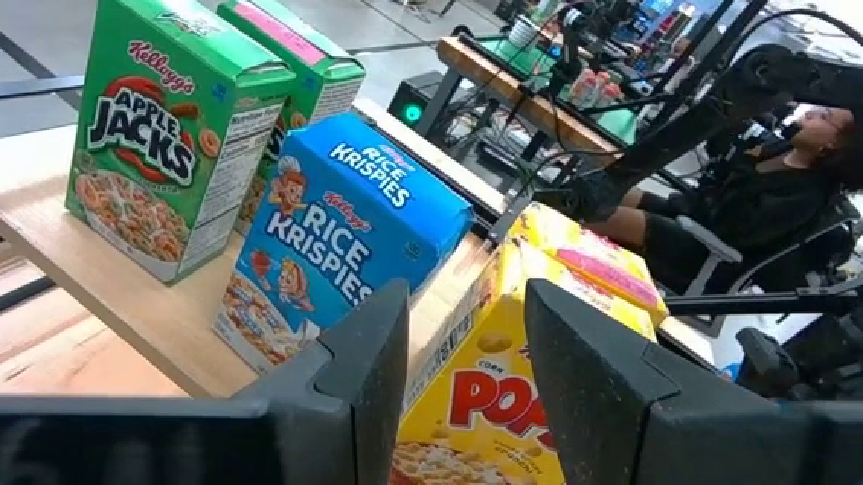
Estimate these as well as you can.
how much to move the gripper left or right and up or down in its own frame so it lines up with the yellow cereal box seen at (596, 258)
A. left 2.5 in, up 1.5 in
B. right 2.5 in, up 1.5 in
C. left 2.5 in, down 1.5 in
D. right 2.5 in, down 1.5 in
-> D
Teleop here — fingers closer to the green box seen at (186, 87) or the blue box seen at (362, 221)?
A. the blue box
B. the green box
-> A
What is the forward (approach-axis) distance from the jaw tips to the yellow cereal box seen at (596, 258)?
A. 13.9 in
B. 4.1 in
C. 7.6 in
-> B
